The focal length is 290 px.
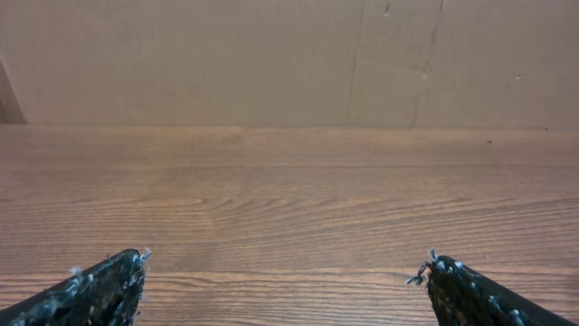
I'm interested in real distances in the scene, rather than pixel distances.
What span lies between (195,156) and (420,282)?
38.1cm

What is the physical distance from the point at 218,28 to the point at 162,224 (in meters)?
0.364

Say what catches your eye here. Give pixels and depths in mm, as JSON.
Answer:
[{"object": "cardboard wall", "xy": [181, 54], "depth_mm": 550}]

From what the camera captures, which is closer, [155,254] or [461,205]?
[155,254]

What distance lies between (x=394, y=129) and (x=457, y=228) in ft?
0.982

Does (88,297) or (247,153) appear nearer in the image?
(88,297)

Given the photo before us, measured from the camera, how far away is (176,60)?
554mm

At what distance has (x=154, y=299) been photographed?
0.881 ft

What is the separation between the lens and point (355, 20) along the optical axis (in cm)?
53.5

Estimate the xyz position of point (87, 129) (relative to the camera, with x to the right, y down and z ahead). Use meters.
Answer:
(-0.409, -0.067, 0.587)

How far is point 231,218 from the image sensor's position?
1.204ft

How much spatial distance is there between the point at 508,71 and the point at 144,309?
2.406 feet

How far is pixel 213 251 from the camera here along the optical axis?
321 mm

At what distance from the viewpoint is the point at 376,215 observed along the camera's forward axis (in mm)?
377

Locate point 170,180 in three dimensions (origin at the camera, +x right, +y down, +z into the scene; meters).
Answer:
(-0.178, 0.026, 0.436)

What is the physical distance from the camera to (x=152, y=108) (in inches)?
23.48

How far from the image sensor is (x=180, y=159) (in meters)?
0.490

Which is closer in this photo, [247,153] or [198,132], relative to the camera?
[247,153]
